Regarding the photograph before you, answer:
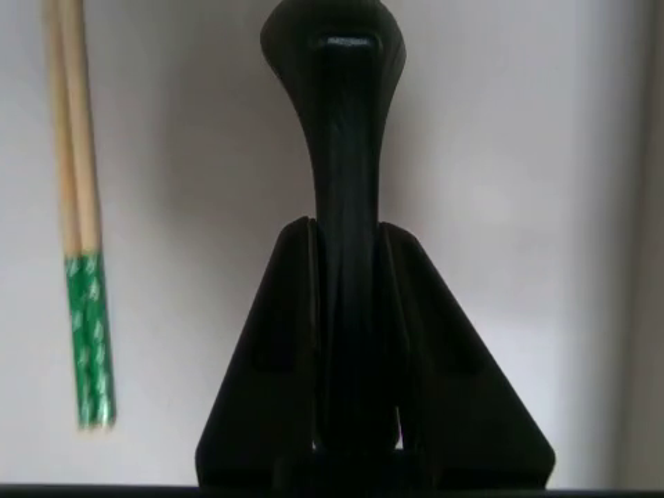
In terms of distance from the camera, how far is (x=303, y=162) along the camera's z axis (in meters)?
0.190

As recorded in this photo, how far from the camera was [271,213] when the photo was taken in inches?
7.63

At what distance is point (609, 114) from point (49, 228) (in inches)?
9.96

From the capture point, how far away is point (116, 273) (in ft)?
0.628

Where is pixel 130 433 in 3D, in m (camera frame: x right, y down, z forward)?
(-0.090, 0.082, 0.197)

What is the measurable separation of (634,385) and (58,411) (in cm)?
25.6

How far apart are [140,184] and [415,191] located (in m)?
0.121

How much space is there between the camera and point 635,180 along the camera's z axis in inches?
8.00

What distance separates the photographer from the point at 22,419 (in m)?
0.193

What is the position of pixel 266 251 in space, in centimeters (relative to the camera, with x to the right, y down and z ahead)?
(-2.9, 0.1, 19.6)

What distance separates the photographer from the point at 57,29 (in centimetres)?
16.8

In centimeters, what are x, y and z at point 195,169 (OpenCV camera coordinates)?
(-5.8, -3.4, 19.0)

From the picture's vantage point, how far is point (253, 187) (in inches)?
7.55

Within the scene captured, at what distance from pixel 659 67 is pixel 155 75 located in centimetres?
20.7

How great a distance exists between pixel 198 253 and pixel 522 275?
14.9 cm

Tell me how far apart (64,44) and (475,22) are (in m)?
0.170

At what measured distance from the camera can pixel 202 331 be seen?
199 millimetres

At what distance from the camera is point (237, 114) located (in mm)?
185
